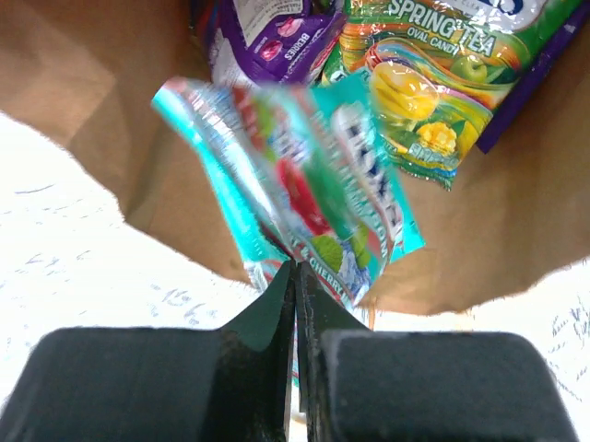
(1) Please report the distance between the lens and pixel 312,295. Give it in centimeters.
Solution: 10.5
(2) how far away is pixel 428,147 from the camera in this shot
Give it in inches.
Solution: 10.1
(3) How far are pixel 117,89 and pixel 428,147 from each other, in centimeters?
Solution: 20.5
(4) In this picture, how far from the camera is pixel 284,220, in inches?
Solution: 5.9
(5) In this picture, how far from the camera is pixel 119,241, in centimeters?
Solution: 29.7
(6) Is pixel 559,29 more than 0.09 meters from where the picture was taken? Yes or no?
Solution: Yes.
